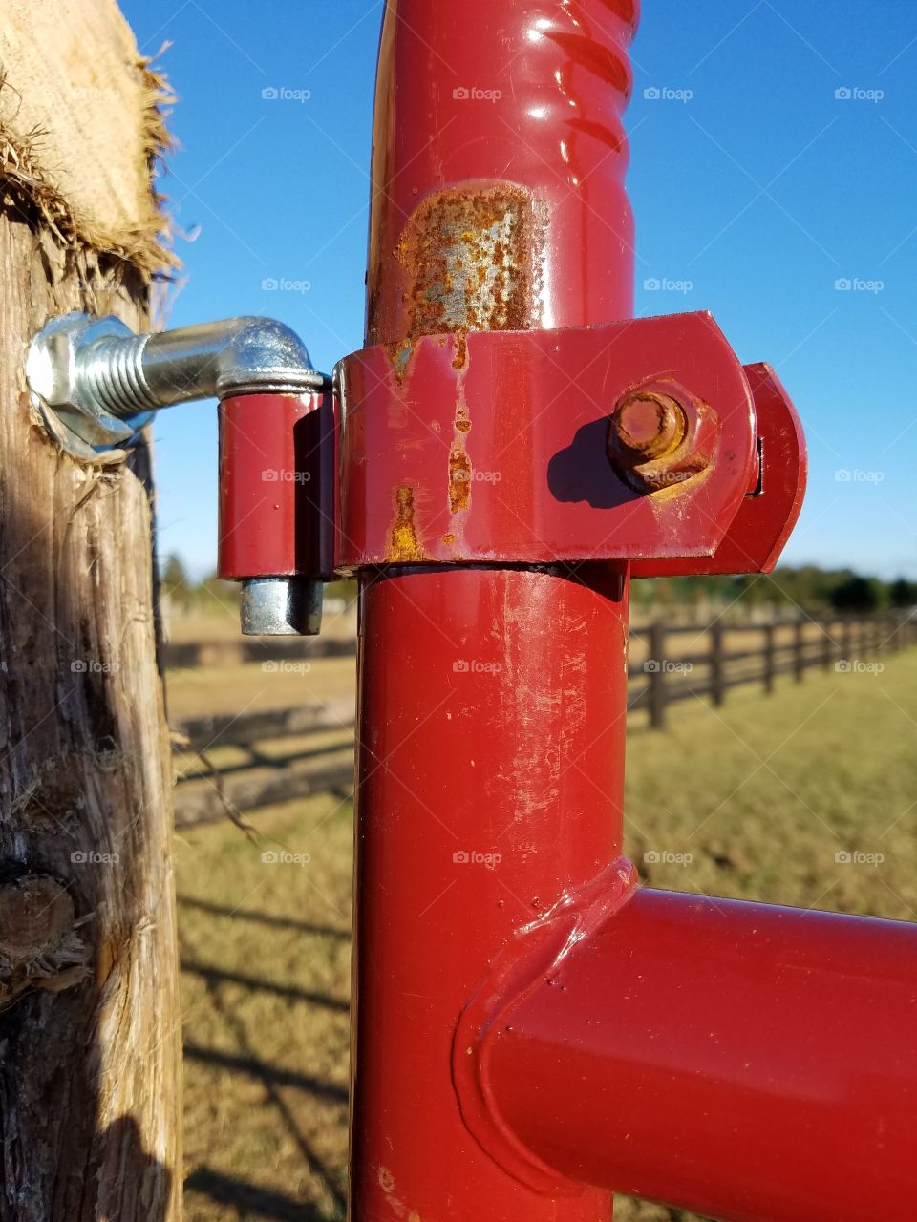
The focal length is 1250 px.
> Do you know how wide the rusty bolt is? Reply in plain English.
About 1.3 centimeters.
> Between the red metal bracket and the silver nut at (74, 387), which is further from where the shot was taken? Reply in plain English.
It would be the silver nut.
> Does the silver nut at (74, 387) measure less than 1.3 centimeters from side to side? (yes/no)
no
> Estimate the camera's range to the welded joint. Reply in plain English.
21.5 centimeters from the camera.
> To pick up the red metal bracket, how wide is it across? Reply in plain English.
Just about 3.9 centimeters.
